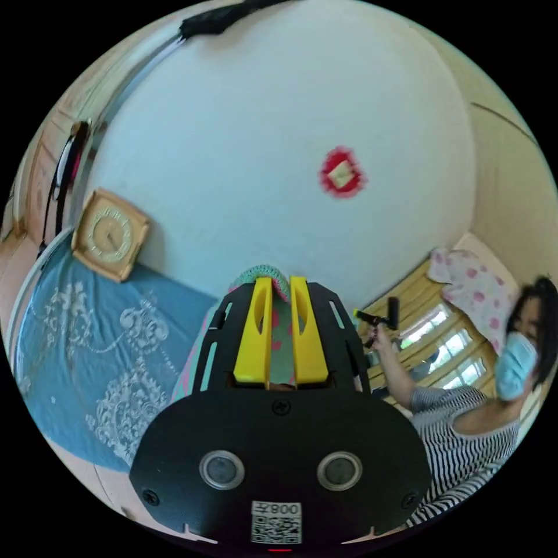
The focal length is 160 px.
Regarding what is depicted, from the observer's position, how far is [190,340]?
0.73m
